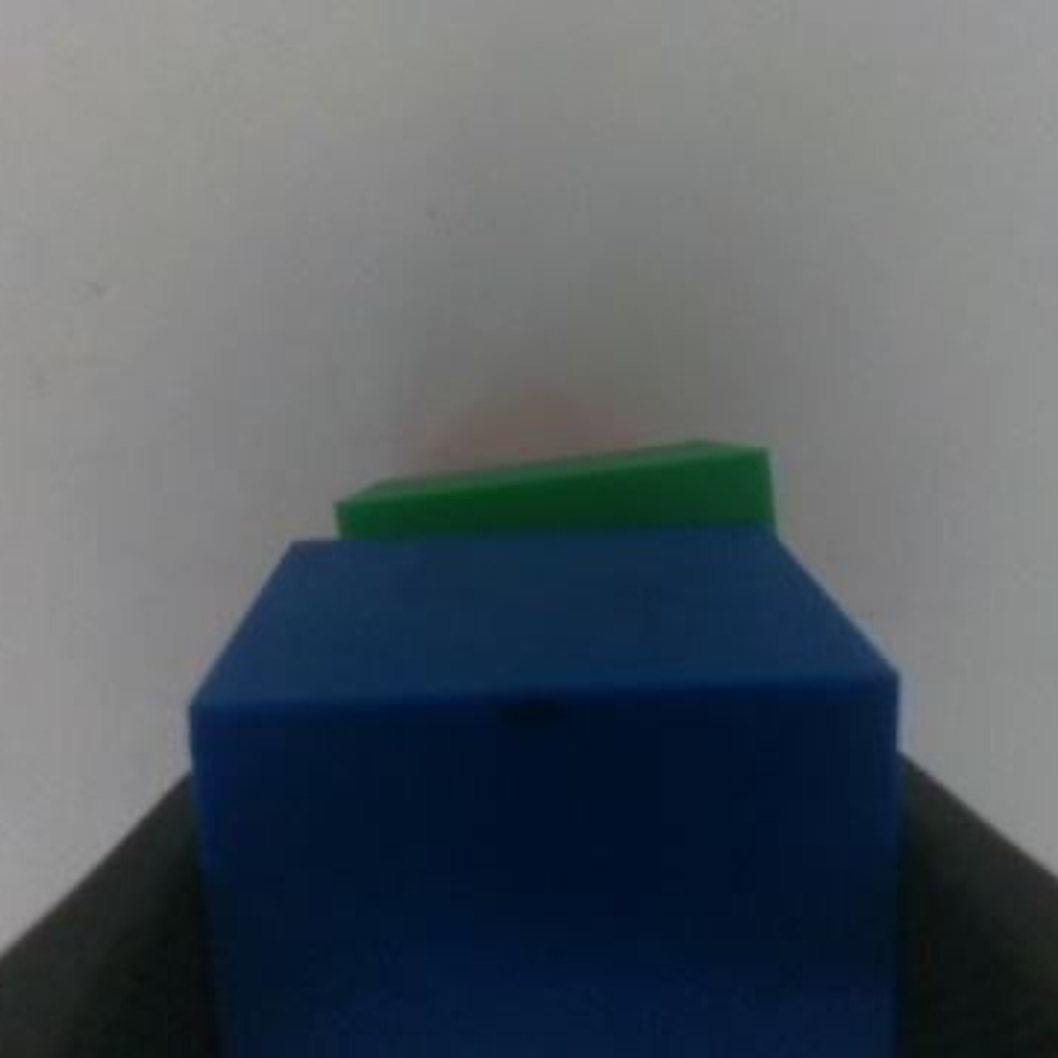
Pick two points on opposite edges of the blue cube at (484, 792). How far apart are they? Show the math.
True span ≈ 5.7 cm
Edge pixels: (195, 792), (897, 792)
Apparent span = 897 - 195 = 702 px
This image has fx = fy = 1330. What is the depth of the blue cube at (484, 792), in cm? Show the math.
Distance from the camera = focal length × true span / apparent span = 1330 × 5.7 / 702 = 10.8 cm
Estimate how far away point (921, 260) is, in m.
0.258
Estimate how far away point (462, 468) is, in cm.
25.2
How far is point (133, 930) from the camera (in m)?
0.092
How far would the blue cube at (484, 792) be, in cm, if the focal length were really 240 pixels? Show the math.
Distance from the camera = focal length × true span / apparent span = 240 × 5.7 / 702 = 1.9 cm
